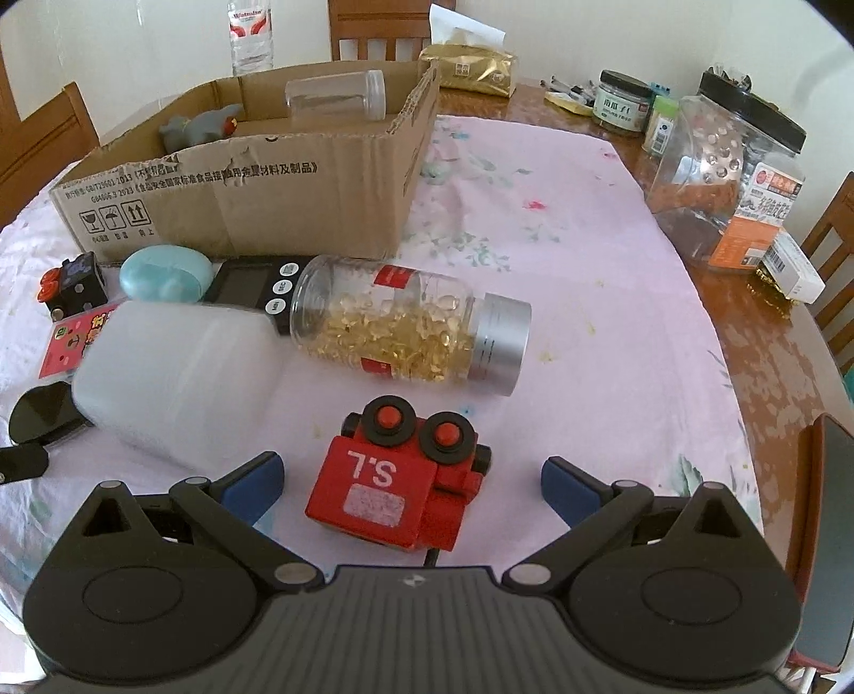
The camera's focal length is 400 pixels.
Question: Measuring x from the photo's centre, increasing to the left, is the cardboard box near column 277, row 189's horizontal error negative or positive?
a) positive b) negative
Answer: a

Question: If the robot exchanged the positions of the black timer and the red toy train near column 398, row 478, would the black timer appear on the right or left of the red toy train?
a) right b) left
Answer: a

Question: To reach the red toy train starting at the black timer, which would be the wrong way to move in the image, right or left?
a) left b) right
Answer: a

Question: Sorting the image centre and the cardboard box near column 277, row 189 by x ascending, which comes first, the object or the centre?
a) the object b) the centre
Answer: a

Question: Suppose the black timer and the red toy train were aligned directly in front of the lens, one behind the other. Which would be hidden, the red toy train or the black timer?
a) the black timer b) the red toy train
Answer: a

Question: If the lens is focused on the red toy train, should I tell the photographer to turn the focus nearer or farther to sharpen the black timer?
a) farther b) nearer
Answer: a

